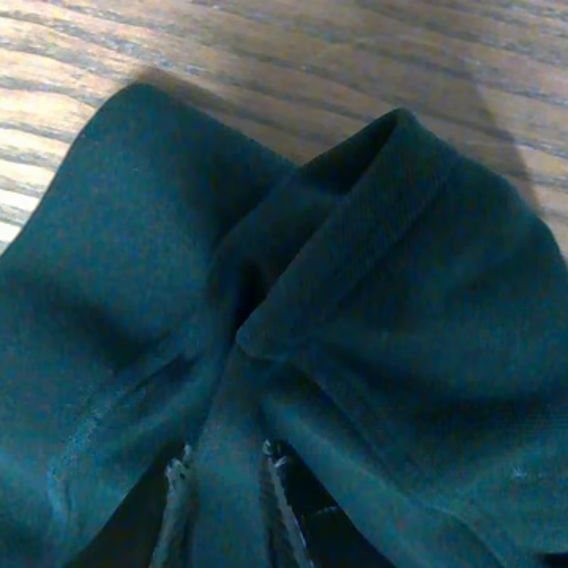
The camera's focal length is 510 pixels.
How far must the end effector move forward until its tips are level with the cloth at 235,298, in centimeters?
6.0

